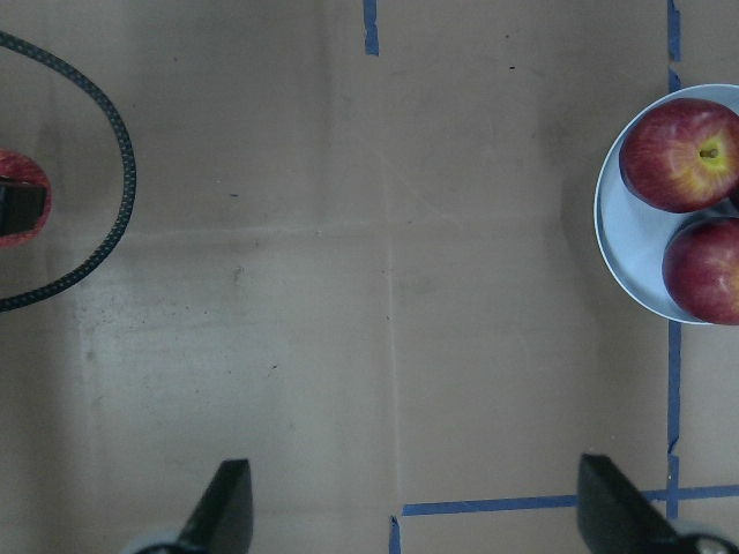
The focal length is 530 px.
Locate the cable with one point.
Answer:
(128, 185)

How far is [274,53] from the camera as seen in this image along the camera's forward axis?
1.342 ft

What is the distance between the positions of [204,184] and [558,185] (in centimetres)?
27.8

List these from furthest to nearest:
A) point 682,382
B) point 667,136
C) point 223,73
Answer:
1. point 682,382
2. point 223,73
3. point 667,136

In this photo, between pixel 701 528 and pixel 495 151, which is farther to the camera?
pixel 701 528

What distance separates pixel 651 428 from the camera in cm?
44.2

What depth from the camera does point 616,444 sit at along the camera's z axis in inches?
17.45

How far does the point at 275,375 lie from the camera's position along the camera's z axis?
17.05 inches

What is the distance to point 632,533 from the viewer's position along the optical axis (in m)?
0.114

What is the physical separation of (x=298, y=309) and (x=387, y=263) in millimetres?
80

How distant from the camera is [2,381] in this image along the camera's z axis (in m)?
0.429

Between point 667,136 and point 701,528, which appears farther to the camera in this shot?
point 701,528

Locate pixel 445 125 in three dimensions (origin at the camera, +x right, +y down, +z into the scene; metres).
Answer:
(0.053, -0.116, 0.416)

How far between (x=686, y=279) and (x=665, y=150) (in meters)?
0.097

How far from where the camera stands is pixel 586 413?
17.34 inches

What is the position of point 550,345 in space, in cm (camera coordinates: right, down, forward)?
(14.1, 5.9, 43.4)

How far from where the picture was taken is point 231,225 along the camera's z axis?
0.421 m

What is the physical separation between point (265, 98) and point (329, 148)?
6.2 cm
